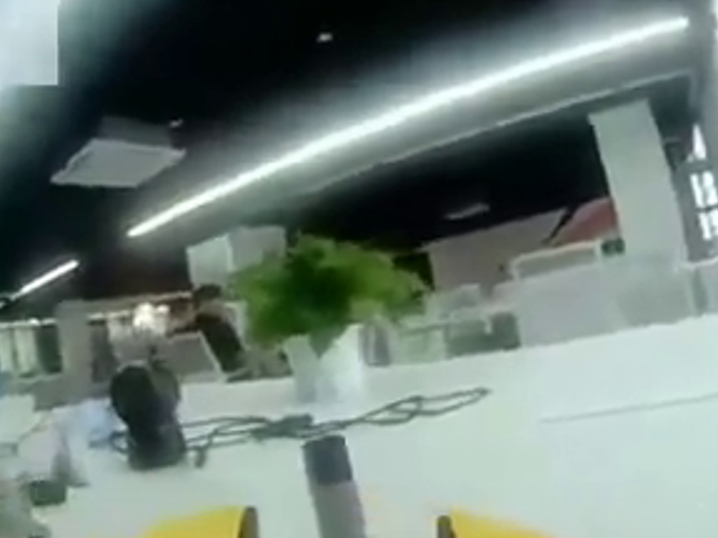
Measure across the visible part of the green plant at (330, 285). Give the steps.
Physical size ~ 28.5 cm
Opposite edges: (248, 322), (390, 260)
Size in the image = sqrt((390 - 248)**2 + (322 - 260)**2) = 155 px
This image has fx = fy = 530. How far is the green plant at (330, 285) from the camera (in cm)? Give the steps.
Distance = focal length * physical size / size in the image = 530 * 28.5 / 155 = 97.5 cm
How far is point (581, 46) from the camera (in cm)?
358.6
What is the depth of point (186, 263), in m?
5.19
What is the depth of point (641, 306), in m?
1.26
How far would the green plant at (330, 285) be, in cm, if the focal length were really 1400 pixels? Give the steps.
Distance = focal length * physical size / size in the image = 1400 * 28.5 / 155 = 257.4 cm
